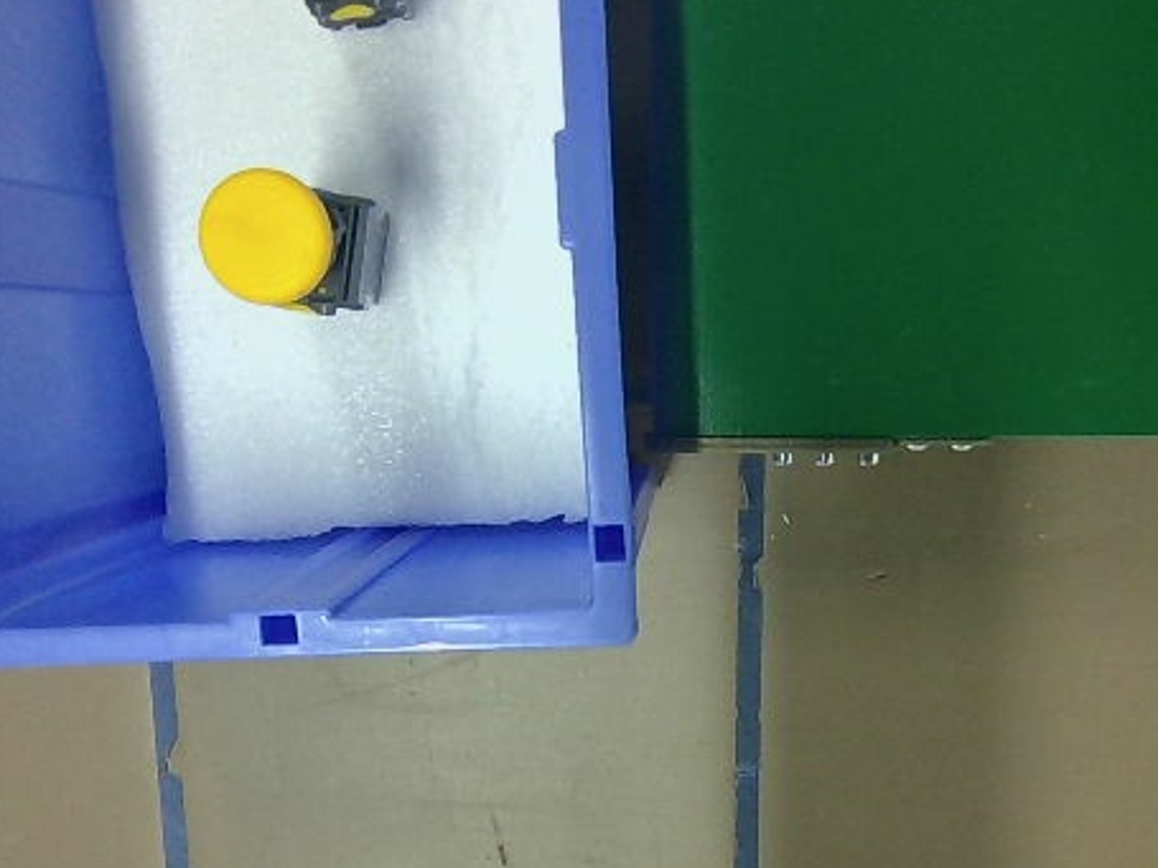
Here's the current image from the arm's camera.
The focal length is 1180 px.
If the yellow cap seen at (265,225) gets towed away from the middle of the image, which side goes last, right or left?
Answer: Right.
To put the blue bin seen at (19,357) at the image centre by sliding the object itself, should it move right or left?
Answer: Right.
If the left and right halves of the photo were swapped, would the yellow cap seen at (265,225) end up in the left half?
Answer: No.
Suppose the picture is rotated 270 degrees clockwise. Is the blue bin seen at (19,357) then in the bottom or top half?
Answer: Bottom.
